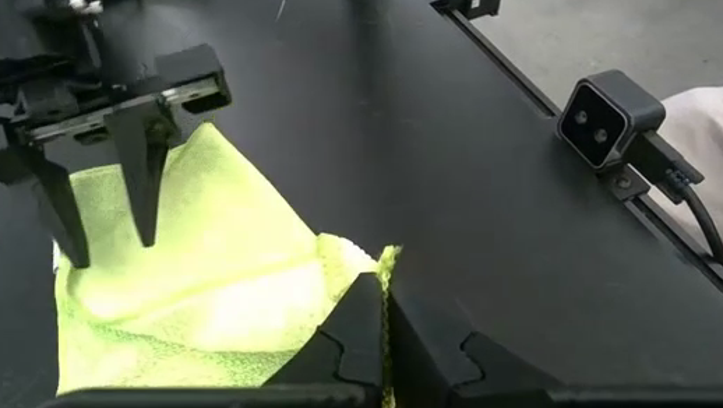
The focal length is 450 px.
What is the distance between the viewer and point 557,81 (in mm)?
1598

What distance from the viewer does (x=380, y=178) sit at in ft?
1.028

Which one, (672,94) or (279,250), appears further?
(672,94)

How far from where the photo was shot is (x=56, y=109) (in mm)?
239

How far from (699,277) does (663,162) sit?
0.219 ft

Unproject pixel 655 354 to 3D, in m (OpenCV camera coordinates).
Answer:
(0.149, 0.076, 0.232)

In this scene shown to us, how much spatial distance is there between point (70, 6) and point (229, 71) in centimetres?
17.3

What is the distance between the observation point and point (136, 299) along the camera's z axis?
259 mm

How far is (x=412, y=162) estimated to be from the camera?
32.0 centimetres

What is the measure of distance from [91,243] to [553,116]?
1.100 ft

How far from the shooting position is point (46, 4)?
203mm

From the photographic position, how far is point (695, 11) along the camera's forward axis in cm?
177.6

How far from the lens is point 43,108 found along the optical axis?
0.236 metres

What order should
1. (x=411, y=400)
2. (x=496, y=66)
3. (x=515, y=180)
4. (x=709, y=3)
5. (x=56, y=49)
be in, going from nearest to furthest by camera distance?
(x=411, y=400)
(x=56, y=49)
(x=515, y=180)
(x=496, y=66)
(x=709, y=3)

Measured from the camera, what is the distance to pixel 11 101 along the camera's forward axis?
0.781ft

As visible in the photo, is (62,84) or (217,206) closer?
(62,84)

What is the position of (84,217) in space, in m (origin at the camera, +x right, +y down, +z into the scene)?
(-0.193, 0.009, 0.304)

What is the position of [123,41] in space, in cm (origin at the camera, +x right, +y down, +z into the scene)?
(-23.7, -16.2, 44.1)

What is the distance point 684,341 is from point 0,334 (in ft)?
1.278

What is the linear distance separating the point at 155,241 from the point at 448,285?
0.188m

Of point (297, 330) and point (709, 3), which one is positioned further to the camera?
point (709, 3)

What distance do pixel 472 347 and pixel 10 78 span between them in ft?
0.857

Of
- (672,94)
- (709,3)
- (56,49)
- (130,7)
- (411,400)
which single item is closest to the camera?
(411,400)
